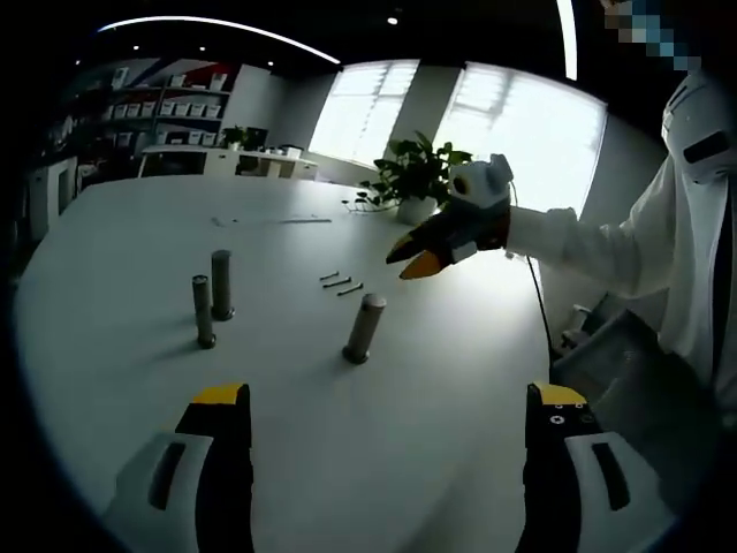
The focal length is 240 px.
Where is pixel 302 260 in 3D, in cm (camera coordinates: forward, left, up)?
(35.7, 12.5, 3.2)

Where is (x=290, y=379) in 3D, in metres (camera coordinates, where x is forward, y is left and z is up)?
(0.174, 0.075, -0.078)

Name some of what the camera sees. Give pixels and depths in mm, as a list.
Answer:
- cotter pins (346,280): 345 mm

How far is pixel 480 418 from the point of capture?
0.20 meters

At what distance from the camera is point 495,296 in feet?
1.70

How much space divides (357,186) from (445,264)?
3.18 metres

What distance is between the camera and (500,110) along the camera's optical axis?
6.219 ft

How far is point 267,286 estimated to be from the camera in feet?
0.89

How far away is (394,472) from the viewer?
0.13 meters

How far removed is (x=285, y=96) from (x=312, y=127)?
5.775 feet

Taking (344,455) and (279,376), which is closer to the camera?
(344,455)

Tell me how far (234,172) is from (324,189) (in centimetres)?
206.0

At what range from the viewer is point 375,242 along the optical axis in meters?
0.56

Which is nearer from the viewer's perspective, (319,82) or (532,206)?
(532,206)

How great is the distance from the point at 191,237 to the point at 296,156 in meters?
3.73

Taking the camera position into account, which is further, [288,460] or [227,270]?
[227,270]

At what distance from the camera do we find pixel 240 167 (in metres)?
3.24

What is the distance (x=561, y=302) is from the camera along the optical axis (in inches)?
75.49
